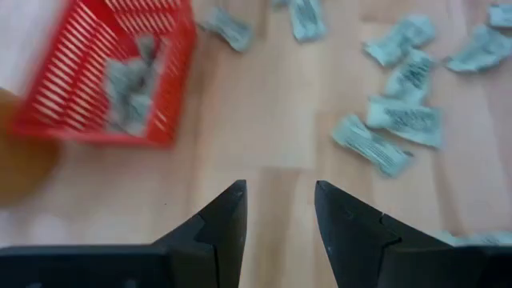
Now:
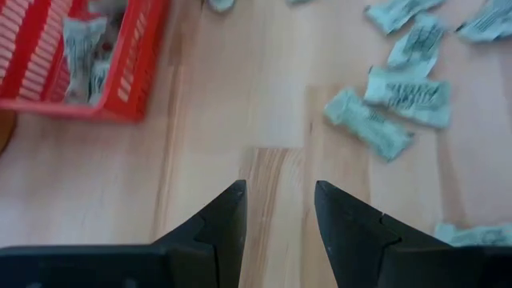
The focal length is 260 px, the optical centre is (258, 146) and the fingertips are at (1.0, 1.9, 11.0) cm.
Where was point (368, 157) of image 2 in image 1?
[371, 175]
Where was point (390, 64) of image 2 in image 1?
[386, 93]
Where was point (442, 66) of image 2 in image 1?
[433, 94]
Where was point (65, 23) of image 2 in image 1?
[107, 65]
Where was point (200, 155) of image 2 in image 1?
[222, 176]
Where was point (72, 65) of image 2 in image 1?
[114, 99]
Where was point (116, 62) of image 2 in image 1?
[156, 97]
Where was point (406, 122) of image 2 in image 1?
[405, 144]
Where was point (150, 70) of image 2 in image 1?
[178, 102]
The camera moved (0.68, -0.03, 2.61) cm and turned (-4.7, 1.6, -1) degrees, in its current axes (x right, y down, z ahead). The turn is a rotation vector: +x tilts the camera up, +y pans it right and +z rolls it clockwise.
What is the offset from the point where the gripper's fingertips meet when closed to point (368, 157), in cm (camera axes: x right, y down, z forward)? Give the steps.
Match in image 1: (371, 175)
Lens distortion: small
With the camera's turn undone = (371, 175) rotated by (4.7, -1.6, 1) degrees = (361, 155)
Parallax in x = 361 - 368 = -7 px, too small to triangulate
Depth ≈ 17.1 cm
Right of the camera = (x - centre x) * depth / focal length = (368 - 258) * 17.1 / 260 = 7.2 cm
Down from the camera = (y - centre y) * depth / focal length = (157 - 146) * 17.1 / 260 = 0.7 cm
From the fingertips = (right, down, depth) - fingertips = (7.2, 0.7, 17.1) - (1.0, 1.9, 11.0) = (6.2, -1.2, 6.1) cm
Between the fingers? no
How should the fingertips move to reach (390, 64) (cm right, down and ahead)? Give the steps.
Match in image 1: (386, 93)
Lens distortion: small
With the camera's turn undone = (386, 93) rotated by (4.7, -1.6, 1) degrees = (381, 73)
Parallax in x = 381 - 390 = -9 px, too small to triangulate
Depth ≈ 18.1 cm
Right of the camera = (x - centre x) * depth / focal length = (390 - 258) * 18.1 / 260 = 9.2 cm
Down from the camera = (y - centre y) * depth / focal length = (64 - 146) * 18.1 / 260 = -5.7 cm
From the fingertips = (right, down, depth) - fingertips = (9.2, -5.7, 18.1) - (1.0, 1.9, 11.0) = (8.2, -7.6, 7.1) cm
Between the fingers? no
